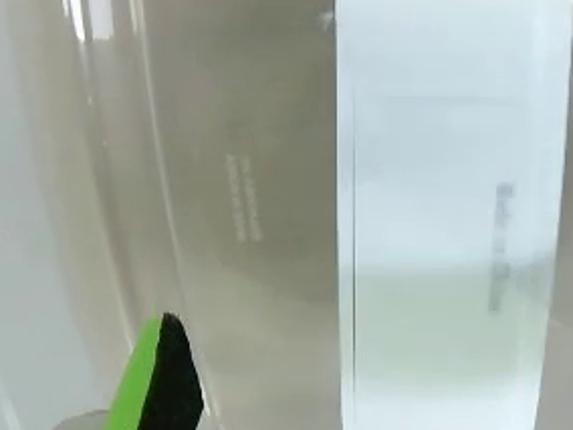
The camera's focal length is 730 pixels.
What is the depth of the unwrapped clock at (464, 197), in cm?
15.0
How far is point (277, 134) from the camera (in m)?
0.22
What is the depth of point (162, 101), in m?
0.22
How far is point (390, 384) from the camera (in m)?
0.16
